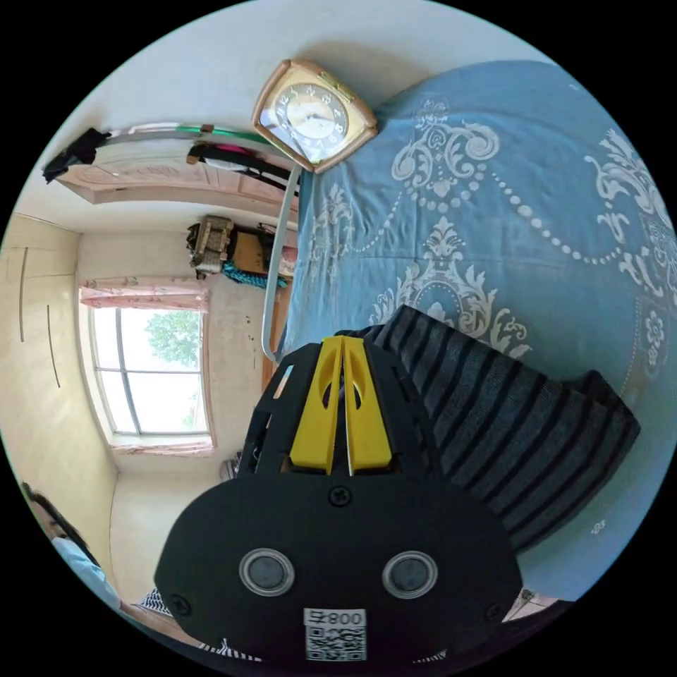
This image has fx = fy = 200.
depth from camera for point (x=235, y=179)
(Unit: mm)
roughly 1091 millimeters

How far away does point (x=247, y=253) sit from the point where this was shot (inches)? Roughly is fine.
roughly 83 inches

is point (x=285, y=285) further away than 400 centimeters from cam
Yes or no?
no

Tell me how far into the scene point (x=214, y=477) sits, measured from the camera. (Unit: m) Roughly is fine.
roughly 3.29 meters

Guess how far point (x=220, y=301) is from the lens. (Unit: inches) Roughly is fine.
roughly 108 inches

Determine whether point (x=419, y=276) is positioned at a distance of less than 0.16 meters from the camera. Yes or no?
no

